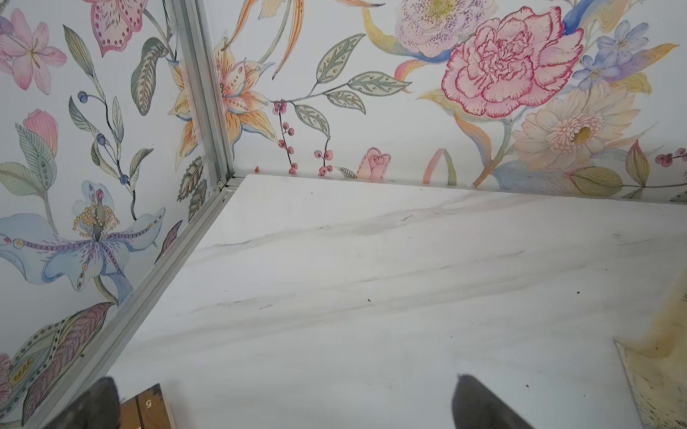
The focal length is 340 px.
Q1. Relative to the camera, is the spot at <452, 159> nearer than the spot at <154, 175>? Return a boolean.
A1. False

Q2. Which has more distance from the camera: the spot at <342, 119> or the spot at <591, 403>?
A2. Of the spot at <591, 403> and the spot at <342, 119>, the more distant from the viewpoint is the spot at <342, 119>.

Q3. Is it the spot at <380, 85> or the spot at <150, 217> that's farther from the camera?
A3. Of the spot at <380, 85> and the spot at <150, 217>, the more remote from the camera is the spot at <380, 85>.

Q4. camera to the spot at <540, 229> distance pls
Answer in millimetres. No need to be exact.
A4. In camera coordinates, the spot at <540, 229> has a depth of 467 mm.

